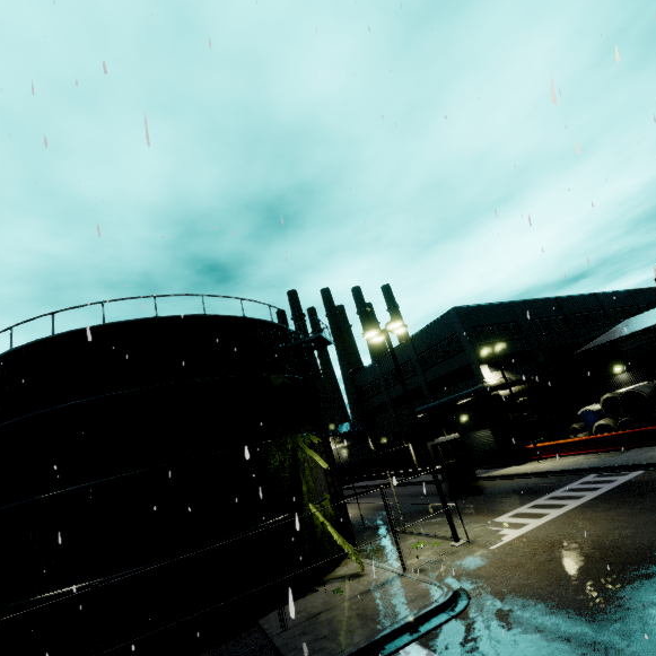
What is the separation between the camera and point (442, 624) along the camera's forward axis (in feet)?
32.4

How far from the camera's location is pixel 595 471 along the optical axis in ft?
72.2

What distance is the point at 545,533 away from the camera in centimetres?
1449

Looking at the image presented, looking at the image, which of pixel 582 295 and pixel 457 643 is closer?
pixel 457 643

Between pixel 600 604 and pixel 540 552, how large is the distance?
4.14 meters

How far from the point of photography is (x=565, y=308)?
1690 inches

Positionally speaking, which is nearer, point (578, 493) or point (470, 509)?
point (578, 493)

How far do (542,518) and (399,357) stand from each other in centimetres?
2945

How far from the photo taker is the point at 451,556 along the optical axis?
47.5 ft

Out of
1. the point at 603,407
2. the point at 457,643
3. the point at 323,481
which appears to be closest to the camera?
the point at 457,643

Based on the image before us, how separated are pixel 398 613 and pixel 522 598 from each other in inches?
136

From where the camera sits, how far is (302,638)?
1069 centimetres

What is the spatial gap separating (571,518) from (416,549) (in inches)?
259

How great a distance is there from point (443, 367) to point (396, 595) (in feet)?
95.2

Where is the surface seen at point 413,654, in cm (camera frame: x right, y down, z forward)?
(208, 796, 897)

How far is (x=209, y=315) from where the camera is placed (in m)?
16.9

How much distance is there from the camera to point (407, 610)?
35.0ft

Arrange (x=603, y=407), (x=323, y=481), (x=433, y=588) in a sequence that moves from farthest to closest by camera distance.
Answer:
(x=603, y=407), (x=323, y=481), (x=433, y=588)

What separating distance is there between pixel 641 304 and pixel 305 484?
55.8 m

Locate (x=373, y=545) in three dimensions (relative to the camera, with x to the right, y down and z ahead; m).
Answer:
(2.31, 11.29, 18.91)

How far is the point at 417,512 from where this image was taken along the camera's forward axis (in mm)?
24648

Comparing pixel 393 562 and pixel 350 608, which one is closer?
pixel 350 608

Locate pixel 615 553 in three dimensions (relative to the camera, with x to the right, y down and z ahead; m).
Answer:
(8.75, 6.88, 11.29)
